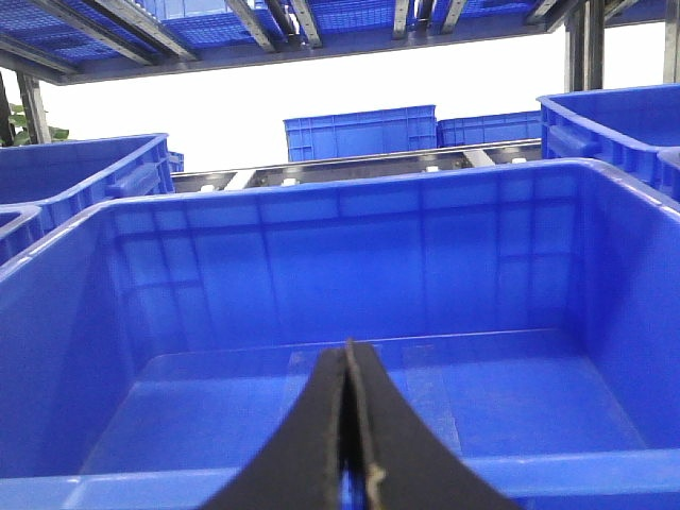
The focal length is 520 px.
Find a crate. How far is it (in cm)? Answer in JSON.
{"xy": [397, 130], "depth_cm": 147.7}
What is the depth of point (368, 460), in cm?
7.2
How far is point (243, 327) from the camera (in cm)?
49.8
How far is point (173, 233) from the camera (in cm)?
46.4
